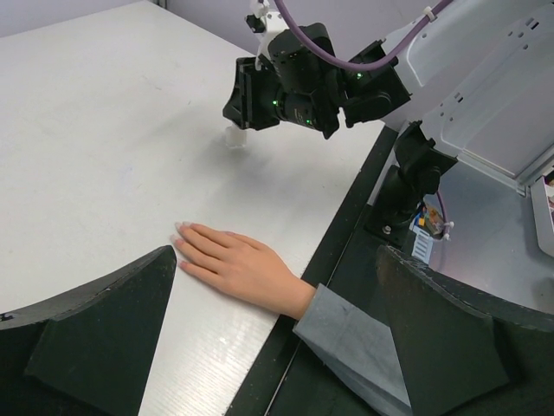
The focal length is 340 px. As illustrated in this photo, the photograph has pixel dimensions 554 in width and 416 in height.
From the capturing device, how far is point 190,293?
1.347 feet

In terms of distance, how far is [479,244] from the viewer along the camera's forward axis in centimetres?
60.8

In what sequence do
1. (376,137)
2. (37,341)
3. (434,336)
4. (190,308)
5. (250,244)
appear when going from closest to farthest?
(37,341), (434,336), (190,308), (250,244), (376,137)

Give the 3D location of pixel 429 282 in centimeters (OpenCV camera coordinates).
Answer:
(4.6, 2.1, 10.2)

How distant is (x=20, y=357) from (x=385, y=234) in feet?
1.764

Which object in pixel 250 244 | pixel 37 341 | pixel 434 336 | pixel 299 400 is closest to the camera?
pixel 37 341

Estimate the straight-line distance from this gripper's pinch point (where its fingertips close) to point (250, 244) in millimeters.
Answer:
300

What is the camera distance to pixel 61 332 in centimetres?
7.1

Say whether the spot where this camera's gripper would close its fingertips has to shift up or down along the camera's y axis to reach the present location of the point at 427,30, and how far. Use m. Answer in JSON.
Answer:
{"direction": "up", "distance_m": 0.216}

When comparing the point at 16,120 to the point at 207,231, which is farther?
the point at 16,120

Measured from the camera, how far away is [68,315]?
0.075 meters

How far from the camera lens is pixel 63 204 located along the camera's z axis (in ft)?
1.450

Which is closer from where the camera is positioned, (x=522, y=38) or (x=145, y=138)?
(x=522, y=38)

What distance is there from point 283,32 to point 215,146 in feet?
0.831

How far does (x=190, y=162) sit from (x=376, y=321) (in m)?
0.366

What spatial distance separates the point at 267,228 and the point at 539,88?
61.2cm

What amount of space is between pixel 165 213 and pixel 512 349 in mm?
459

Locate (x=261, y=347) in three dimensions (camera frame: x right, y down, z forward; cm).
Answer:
(-2.0, 15.5, 39.3)

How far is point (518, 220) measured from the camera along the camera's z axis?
68.2 centimetres

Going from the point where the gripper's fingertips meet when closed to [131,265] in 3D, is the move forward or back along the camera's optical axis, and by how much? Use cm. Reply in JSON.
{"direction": "back", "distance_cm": 3.1}

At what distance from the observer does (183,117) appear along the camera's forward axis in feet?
2.028

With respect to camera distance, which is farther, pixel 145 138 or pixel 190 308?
pixel 145 138

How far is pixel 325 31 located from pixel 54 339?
0.387 meters

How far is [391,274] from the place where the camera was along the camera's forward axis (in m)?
0.129

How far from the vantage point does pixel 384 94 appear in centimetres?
39.2

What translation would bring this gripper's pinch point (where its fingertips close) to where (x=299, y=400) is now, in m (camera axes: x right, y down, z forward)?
(0.023, 0.184, 0.213)

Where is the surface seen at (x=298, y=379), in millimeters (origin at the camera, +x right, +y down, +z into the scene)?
(21, 185, 377)
